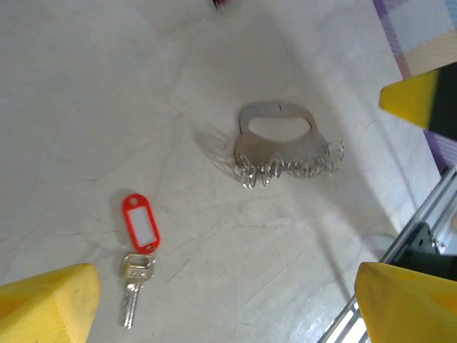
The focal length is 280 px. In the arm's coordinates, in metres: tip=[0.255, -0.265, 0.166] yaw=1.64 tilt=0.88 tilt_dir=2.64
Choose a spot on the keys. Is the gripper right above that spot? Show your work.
Keys: at (139, 249)
Going straight down, the gripper lands at: (119, 260)
Error right in the picture ~ 0.014 m
Error up in the picture ~ 0.007 m
Picture right, in the arm's axes = (cos(yaw), sin(yaw)) = (cos(1.64), sin(1.64)) = (-0.069, 0.998)
Picture up, in the arm's axes = (-sin(yaw), cos(yaw)) = (-0.998, -0.069)
Move = error right * picture right + error up * picture up = 0.014 * (-0.069, 0.998) + 0.007 * (-0.998, -0.069) = (-0.008, 0.013) m
Goal = tip + move = (0.255, -0.265) + (-0.008, 0.013) = (0.247, -0.252) m
Length of the move = sqrt((-0.008)**2 + 0.013**2) = 0.015 m
Lined up (within 0.02 m)? 0.015 < 0.02, so yes
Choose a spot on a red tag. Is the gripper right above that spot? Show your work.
Red tag: at (141, 223)
Going straight down, the gripper lands at: (119, 260)
Error right in the picture ~ 0.013 m
Error up in the picture ~ 0.028 m
Picture right, in the arm's axes = (cos(yaw), sin(yaw)) = (cos(1.64), sin(1.64)) = (-0.069, 0.998)
Picture up, in the arm's axes = (-sin(yaw), cos(yaw)) = (-0.998, -0.069)
Move = error right * picture right + error up * picture up = 0.013 * (-0.069, 0.998) + 0.028 * (-0.998, -0.069) = (-0.029, 0.011) m
Goal = tip + move = (0.255, -0.265) + (-0.029, 0.011) = (0.226, -0.254) m
Length of the move = sqrt((-0.029)**2 + 0.011**2) = 0.031 m
Lined up (within 0.02 m)? 0.031 >= 0.02, so no
